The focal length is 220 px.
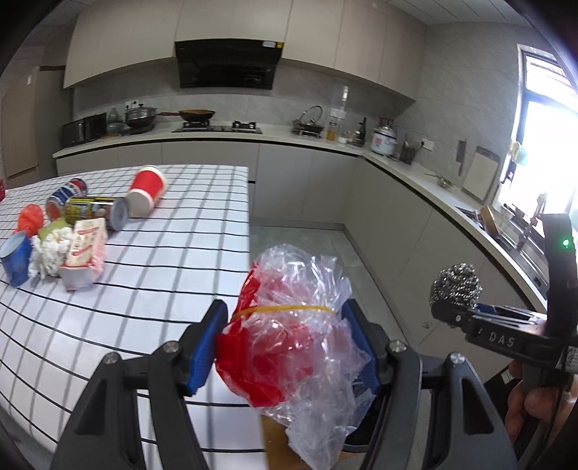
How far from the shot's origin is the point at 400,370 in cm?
6.1

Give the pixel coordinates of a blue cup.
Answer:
[16,258]

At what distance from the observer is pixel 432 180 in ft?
4.381

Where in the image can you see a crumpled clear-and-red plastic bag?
(300, 325)

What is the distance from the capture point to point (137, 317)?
17.6 centimetres

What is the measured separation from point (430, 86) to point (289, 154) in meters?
1.570

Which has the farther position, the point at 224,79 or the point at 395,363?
the point at 224,79

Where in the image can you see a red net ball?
(30, 218)

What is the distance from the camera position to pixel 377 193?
1509 millimetres

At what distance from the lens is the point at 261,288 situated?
0.358ft

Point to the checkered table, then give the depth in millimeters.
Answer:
(144,289), 206 millimeters

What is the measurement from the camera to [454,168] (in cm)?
127.3

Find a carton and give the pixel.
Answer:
[85,249]

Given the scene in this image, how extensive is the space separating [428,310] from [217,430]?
1.261 metres

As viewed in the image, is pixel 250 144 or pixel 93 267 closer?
pixel 93 267

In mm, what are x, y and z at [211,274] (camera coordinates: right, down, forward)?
(-82, 33, 245)

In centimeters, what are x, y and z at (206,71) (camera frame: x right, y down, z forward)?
(-67.3, -153.9, 140.0)

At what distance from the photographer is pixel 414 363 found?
0.206 feet

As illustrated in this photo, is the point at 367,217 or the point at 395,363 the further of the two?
the point at 367,217

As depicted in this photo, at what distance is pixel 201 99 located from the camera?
167.0 centimetres

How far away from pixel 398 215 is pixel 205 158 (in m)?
1.459

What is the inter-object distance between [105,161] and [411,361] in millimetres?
2169

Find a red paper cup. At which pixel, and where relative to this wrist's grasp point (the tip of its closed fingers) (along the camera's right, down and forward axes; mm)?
[146, 189], offset (-222, -127, 172)
